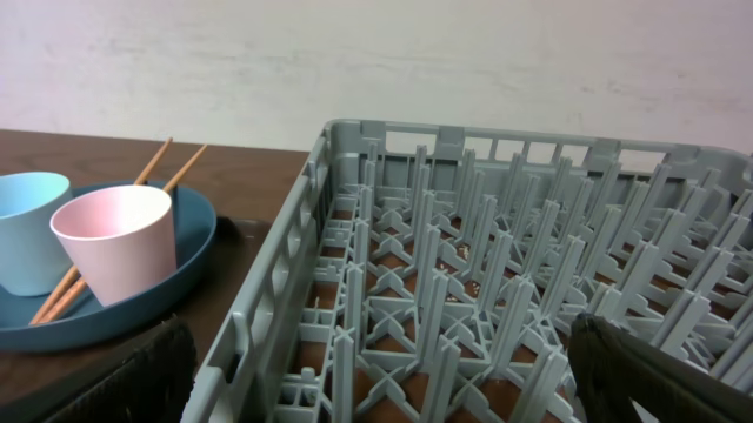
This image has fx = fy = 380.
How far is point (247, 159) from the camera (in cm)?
58.0
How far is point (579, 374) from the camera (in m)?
0.084
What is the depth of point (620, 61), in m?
0.527
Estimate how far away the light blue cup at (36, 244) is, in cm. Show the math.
Real size ≈ 10.2 cm
Edge pixels: (36, 172), (36, 295)
Size in pixels = 295 - 172 = 123 px
Depth = focal length × real size / size in pixels = 380 × 10.2 / 123 = 31.5 cm
